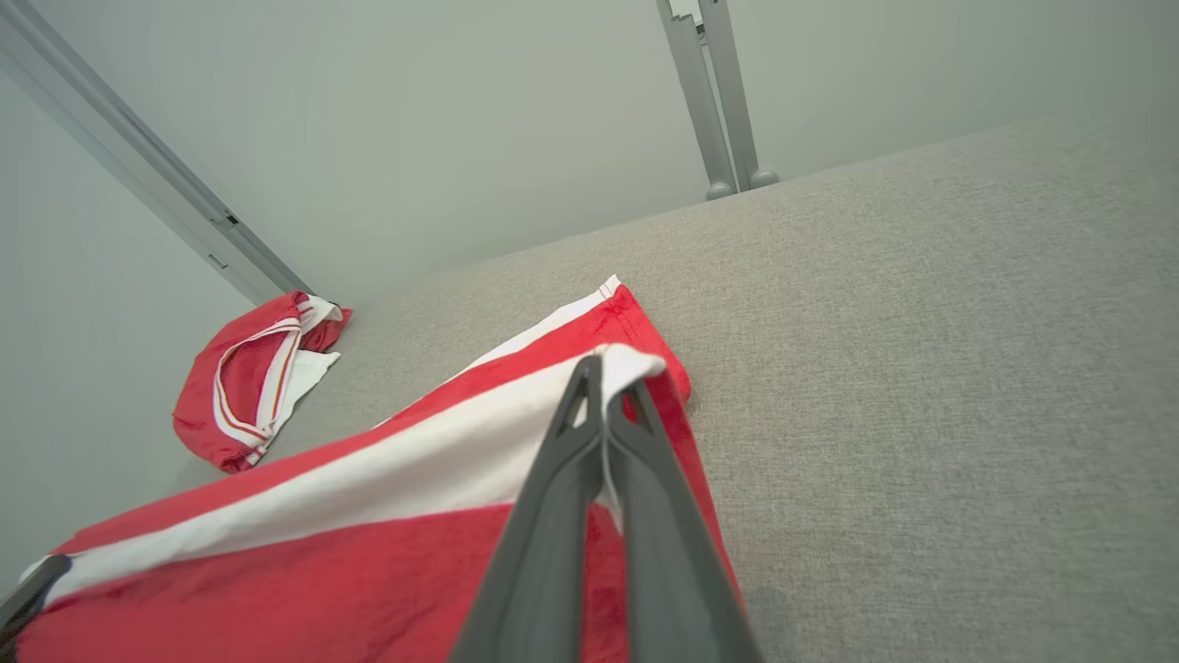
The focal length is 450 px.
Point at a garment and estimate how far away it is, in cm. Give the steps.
Location: (260, 365)
Opposite edges: (193, 452), (314, 295)
Size in pixels = √((314 − 193)² + (452 − 295)²) = 198 px
Real size ≈ 19.9 cm
Distance = focal length × real size ÷ size in pixels = 450 × 19.9 ÷ 198 = 45.2 cm
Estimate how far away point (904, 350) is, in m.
0.22
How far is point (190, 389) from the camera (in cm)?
48.1
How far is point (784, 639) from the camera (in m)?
0.17
